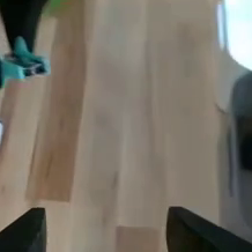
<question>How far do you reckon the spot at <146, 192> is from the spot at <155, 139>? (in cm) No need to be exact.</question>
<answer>6</answer>
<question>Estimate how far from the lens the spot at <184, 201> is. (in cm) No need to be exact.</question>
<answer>35</answer>
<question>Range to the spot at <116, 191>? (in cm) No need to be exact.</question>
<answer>35</answer>
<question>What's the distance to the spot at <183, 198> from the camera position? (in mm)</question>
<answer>351</answer>
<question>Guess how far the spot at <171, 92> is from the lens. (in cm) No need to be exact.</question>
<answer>41</answer>
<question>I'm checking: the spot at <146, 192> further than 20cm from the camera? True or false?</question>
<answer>True.</answer>
